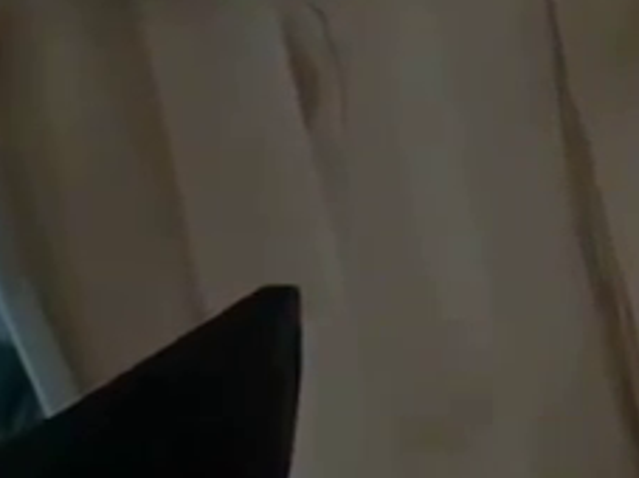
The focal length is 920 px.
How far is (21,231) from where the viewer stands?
0.295m

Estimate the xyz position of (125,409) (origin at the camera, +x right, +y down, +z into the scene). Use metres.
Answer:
(-0.015, 0.013, 0.077)

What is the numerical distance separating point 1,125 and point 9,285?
0.058m

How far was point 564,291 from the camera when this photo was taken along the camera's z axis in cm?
31.8

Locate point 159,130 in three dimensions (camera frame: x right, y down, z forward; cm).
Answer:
(-4.9, -3.4, 29.5)

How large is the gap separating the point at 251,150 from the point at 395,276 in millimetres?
63

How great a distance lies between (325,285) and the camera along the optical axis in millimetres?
308

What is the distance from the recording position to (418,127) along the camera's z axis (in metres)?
0.304

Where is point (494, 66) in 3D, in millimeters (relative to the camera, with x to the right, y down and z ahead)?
(59, -59, 304)

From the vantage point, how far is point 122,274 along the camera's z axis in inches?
11.81

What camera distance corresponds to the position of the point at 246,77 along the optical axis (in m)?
0.295

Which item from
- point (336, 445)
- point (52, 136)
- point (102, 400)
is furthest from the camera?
point (336, 445)

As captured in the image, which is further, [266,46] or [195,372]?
[266,46]

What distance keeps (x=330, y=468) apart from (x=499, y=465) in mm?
59

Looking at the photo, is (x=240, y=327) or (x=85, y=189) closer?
(x=240, y=327)

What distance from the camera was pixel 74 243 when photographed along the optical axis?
11.69 inches

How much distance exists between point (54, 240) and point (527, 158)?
6.08 inches

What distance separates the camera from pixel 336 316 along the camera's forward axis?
0.310 meters

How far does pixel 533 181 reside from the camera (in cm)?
31.1

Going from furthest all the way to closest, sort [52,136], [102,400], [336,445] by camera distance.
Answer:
[336,445] > [52,136] > [102,400]

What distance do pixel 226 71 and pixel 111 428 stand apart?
0.231 m

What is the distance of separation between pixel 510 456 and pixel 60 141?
0.601 ft

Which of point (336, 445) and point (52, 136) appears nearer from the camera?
point (52, 136)
